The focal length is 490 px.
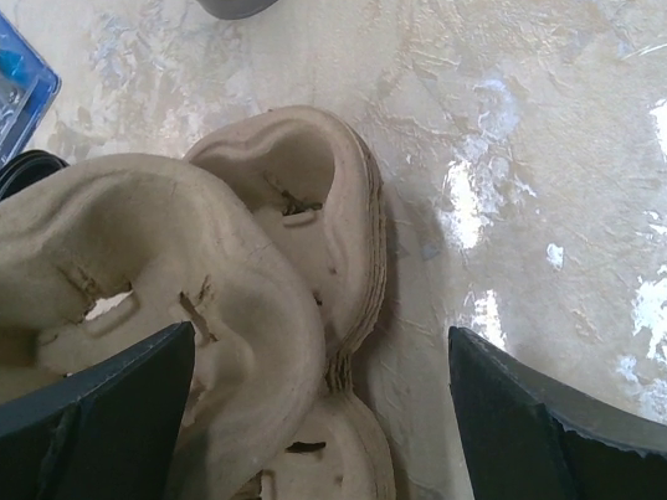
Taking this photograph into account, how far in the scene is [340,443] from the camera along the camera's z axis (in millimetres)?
159

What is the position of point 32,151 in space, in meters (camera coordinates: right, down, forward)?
(-0.212, -0.069, 0.347)

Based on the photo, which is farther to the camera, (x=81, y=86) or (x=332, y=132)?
(x=81, y=86)

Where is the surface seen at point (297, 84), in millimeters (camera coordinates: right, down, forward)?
(-20, -94, 280)

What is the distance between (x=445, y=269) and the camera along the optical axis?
0.21 meters

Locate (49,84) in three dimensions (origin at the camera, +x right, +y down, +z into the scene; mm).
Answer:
(-236, -137, 408)

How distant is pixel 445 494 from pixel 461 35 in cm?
21.0

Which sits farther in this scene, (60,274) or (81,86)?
(81,86)

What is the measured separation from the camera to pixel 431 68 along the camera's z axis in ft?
0.79

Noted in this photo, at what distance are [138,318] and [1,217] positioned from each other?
0.05 m

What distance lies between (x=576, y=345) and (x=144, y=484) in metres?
0.16

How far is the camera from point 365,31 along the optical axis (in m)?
0.27

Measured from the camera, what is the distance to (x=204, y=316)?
16.6 centimetres

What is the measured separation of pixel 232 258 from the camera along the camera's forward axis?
153 millimetres

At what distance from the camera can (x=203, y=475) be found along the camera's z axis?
12.9 cm

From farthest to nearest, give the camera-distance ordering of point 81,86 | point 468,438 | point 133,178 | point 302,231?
point 81,86, point 302,231, point 133,178, point 468,438

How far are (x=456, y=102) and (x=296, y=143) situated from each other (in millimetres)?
83

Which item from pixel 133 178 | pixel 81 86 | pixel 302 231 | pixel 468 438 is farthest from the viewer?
pixel 81 86

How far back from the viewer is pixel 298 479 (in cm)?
19.6

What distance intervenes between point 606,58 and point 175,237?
188mm

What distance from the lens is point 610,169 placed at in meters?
0.19

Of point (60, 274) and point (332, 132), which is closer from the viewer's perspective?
point (60, 274)

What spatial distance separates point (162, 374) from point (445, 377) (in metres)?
0.12
